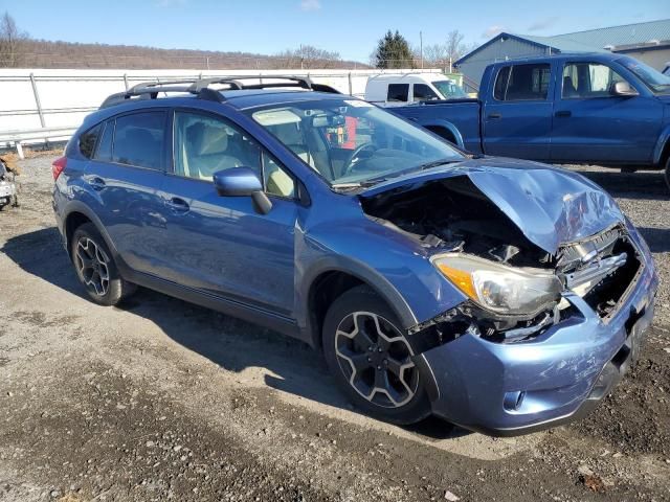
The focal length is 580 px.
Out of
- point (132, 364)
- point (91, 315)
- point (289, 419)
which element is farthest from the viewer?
point (91, 315)

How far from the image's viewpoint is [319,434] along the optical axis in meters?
3.14

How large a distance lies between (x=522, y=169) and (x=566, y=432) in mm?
1483

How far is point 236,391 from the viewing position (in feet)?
11.9

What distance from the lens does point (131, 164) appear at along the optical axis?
4.56 meters

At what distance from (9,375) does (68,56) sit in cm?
5092

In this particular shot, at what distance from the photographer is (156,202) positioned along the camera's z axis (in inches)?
165

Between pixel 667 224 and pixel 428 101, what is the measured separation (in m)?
4.53

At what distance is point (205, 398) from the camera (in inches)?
140

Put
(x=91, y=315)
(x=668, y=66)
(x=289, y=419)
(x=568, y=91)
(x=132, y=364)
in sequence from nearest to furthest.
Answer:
(x=289, y=419) < (x=132, y=364) < (x=91, y=315) < (x=568, y=91) < (x=668, y=66)

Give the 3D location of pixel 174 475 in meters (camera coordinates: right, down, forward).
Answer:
(-0.80, 1.11, 2.87)

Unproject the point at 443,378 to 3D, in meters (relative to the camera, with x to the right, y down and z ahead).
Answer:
(0.51, 0.60, 2.73)

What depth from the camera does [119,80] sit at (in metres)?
23.0

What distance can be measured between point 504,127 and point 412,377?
6897 millimetres

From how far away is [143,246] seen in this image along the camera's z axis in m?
4.43

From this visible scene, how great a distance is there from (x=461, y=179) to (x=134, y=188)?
8.46 ft

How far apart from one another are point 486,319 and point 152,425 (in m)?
1.98

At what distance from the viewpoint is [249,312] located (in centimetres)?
378

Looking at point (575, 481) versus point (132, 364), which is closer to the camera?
point (575, 481)

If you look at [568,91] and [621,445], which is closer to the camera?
[621,445]

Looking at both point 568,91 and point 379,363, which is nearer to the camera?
point 379,363

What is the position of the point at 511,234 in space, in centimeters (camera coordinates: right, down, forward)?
(96, -9, 314)

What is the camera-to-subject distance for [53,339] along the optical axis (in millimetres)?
4547
